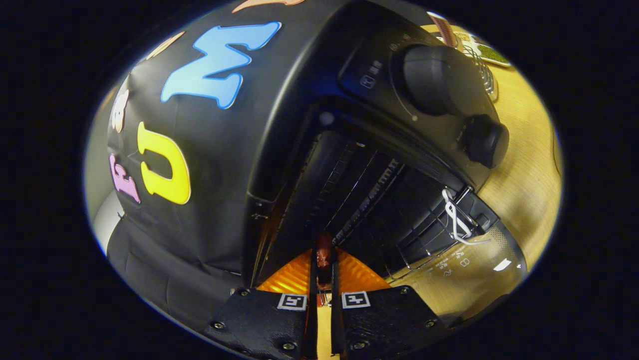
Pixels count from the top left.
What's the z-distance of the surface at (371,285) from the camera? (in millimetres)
I'd estimate 76 mm.
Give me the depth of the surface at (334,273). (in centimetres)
Looks like 9.1 cm.
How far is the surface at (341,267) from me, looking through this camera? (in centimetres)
Its depth is about 9.9 cm.
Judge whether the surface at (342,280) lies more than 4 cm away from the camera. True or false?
True
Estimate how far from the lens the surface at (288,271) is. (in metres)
I'd say 0.095 m.
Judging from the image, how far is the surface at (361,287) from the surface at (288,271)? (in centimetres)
Somewhere around 5.1 cm.
